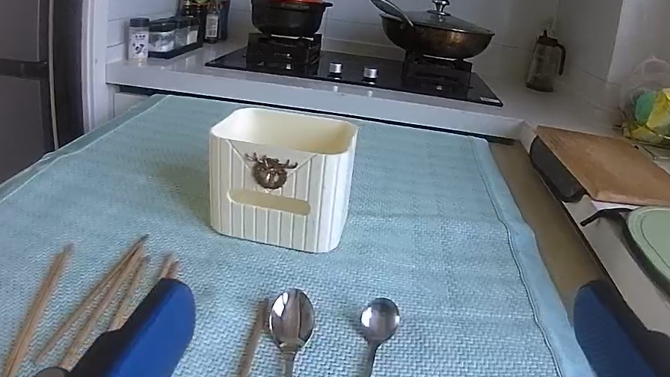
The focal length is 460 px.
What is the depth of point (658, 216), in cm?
54.8
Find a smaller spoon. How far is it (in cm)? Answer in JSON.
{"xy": [379, 317], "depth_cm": 40.6}
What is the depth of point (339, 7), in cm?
151.6
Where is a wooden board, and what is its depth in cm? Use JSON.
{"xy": [612, 168], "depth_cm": 70.9}
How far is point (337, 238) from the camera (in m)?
0.54
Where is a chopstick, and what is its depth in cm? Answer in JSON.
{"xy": [46, 286], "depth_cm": 36.1}
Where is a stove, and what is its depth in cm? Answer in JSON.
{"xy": [271, 54], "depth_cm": 123.0}
